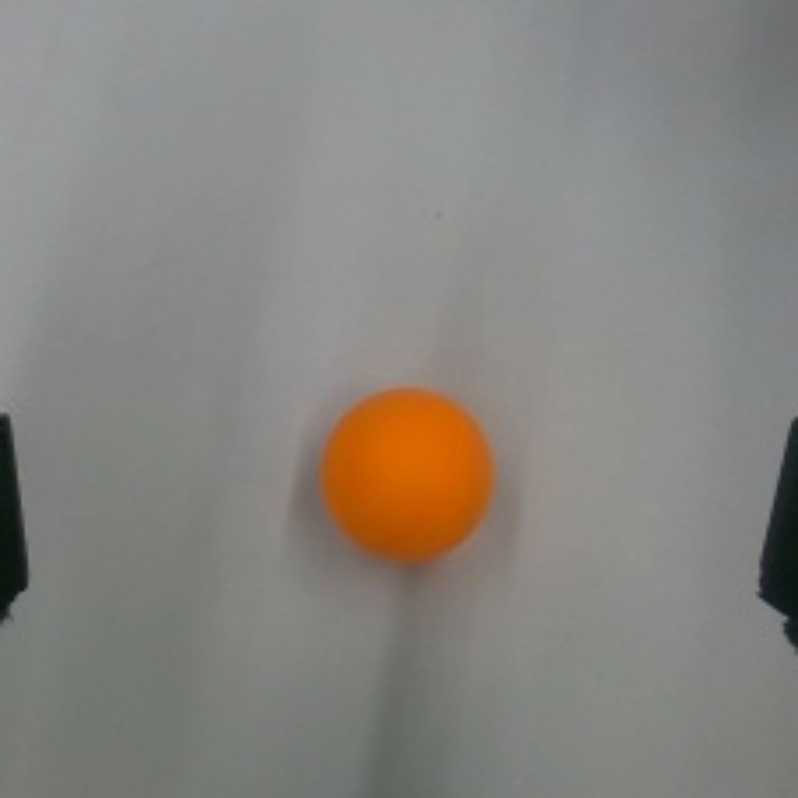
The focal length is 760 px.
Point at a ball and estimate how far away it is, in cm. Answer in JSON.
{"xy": [407, 477], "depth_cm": 16.3}
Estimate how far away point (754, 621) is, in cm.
17.9
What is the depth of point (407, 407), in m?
0.169
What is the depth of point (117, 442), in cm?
21.7
